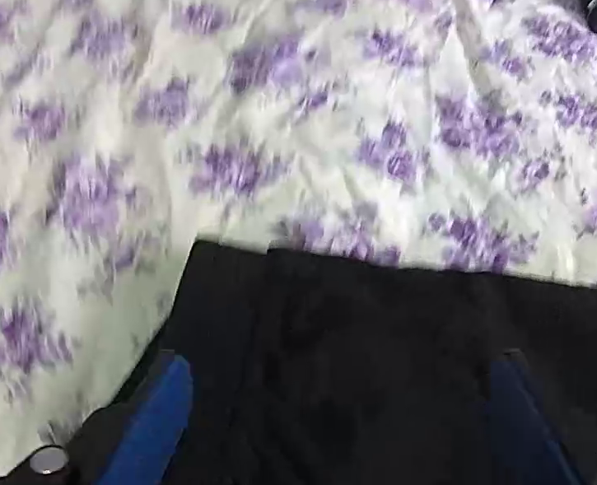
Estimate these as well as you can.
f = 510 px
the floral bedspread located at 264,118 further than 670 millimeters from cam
No.
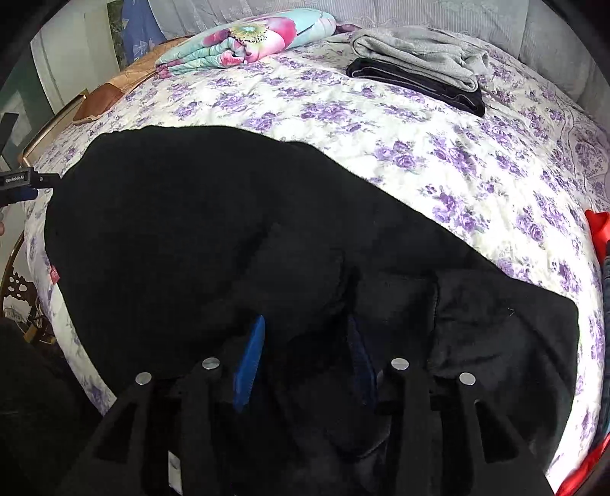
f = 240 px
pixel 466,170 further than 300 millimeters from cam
No.
